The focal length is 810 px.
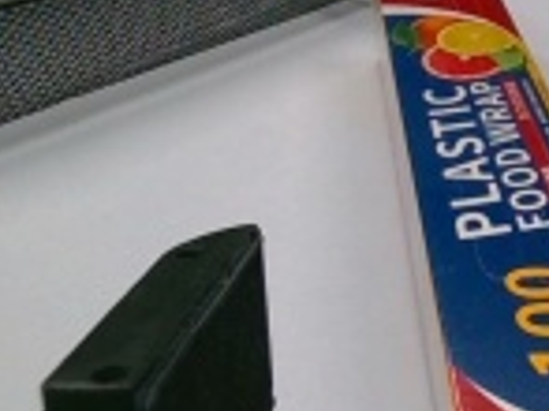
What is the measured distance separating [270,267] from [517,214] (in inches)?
4.49

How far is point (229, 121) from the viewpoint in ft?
1.25

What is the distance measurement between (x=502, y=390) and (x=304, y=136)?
0.724ft

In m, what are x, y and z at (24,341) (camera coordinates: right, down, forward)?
(-0.076, 0.043, 0.279)

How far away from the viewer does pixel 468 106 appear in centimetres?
25.2

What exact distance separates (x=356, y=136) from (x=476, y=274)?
180mm

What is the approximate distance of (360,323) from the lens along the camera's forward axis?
0.869 feet

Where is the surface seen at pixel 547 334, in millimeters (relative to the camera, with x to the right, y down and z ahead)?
(57, 27, 165)

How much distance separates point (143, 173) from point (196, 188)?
0.085ft

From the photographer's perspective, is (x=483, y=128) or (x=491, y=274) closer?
(x=491, y=274)

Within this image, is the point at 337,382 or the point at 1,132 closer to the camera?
the point at 337,382

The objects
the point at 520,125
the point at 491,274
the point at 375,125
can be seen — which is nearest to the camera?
the point at 491,274

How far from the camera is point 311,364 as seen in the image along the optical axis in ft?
0.83

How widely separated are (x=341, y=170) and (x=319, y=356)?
0.10m

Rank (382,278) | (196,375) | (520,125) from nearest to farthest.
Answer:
1. (196,375)
2. (520,125)
3. (382,278)

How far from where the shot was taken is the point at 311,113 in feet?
1.24

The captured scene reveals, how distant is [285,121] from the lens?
377 mm

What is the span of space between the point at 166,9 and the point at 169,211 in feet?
0.40

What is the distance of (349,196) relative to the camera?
0.32 meters

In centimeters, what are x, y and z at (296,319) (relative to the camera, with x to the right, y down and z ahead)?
(0.8, 3.7, 27.0)

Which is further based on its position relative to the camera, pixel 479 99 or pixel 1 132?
pixel 1 132

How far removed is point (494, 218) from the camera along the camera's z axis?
202mm

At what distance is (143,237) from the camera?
31.7 centimetres
